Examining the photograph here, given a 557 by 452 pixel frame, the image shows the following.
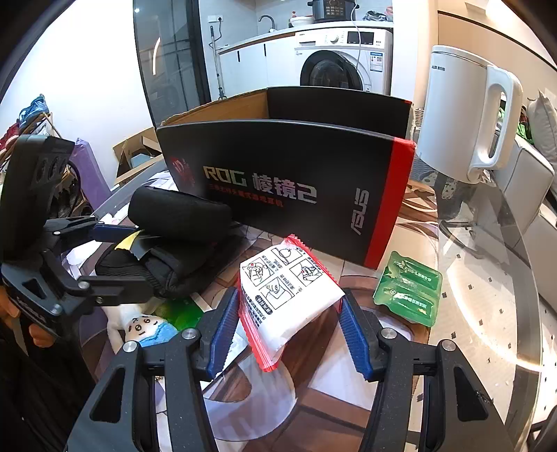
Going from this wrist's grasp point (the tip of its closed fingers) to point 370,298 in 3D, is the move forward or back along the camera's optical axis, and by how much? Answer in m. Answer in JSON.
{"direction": "forward", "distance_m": 0.019}

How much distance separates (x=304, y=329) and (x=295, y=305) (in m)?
0.04

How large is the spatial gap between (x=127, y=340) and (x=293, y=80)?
165.7 cm

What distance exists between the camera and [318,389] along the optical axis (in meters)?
0.11

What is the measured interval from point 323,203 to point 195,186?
0.14 metres

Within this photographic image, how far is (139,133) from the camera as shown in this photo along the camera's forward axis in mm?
1034

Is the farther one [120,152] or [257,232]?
[120,152]

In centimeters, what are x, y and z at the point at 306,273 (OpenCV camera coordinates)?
(1.0, 1.8, 11.4)

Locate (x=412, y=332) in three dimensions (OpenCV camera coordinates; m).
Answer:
(0.088, 0.066, 0.124)

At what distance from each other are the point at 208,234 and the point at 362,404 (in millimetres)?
155

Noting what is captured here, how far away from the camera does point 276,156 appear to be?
0.13 metres

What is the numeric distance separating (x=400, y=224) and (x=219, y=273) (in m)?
0.18

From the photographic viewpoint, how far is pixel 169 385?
0.05 meters

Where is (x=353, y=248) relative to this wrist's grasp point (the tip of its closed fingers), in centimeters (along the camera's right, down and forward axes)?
(4.8, -3.0, 2.8)

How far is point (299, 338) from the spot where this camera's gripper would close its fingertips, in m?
0.03

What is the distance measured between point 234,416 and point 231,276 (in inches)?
4.33

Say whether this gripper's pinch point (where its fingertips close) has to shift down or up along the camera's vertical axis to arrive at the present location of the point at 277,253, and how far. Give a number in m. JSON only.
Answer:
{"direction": "up", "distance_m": 0.029}

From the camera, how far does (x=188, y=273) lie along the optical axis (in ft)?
0.47

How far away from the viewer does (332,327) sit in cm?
13.6

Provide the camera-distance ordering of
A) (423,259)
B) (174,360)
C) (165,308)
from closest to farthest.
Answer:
(174,360)
(165,308)
(423,259)

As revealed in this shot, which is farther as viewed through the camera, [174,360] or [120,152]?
[120,152]

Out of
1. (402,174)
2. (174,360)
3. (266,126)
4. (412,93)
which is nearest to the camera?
(174,360)

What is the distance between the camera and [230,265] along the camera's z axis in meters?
0.18

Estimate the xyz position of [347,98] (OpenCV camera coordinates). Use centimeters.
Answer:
(8.6, -20.9, 25.6)

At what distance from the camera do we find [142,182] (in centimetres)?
32.2

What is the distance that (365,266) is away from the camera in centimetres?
16.7
